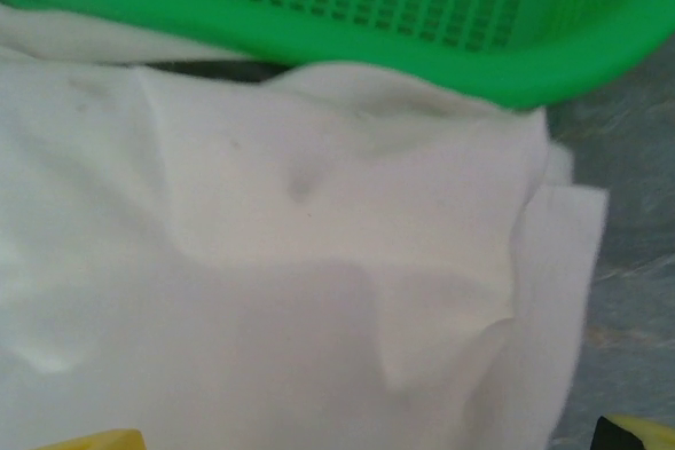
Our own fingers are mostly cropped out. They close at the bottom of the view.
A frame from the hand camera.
> Is the green basket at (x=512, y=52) beyond where the jaws end up after a 44 mm advance along their pointing direction? Yes or no?
Yes.
> Left or right: which way must the jaws travel to line up with the green basket?
Right.
